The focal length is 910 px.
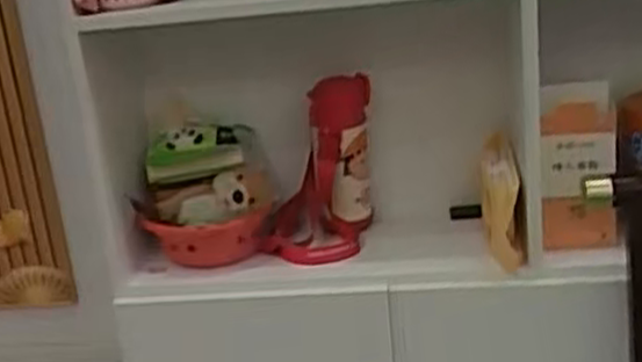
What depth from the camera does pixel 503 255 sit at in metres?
1.182

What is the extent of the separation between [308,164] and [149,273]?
0.954ft

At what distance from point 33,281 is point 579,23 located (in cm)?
208.0

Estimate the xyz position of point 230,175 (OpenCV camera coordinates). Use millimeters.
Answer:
(-122, -7, 1219)

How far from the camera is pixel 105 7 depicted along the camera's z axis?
3.595 ft

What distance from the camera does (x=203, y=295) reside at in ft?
3.964

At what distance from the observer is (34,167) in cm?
243.9

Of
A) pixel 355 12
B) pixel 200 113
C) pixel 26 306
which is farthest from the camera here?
pixel 26 306

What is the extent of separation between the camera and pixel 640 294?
113.9 cm

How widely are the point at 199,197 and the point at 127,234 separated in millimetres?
127

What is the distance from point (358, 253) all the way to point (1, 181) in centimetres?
157.8

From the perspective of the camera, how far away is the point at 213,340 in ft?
4.171

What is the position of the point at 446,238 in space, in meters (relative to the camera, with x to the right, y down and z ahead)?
(0.170, 0.078, 1.246)

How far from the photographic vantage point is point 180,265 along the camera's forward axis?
123.4 cm

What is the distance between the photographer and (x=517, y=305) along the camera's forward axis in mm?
1187

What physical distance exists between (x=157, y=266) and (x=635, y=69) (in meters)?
0.687

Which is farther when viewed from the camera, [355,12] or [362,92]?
[362,92]

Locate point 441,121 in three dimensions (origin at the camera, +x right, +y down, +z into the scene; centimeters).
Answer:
(18.1, -9.0, 136.9)

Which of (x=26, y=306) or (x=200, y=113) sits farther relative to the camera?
(x=26, y=306)

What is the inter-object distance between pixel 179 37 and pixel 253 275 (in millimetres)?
336

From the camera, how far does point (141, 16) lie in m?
1.096

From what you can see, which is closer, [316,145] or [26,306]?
[316,145]

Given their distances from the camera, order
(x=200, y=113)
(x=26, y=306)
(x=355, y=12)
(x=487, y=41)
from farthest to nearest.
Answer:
1. (x=26, y=306)
2. (x=200, y=113)
3. (x=487, y=41)
4. (x=355, y=12)
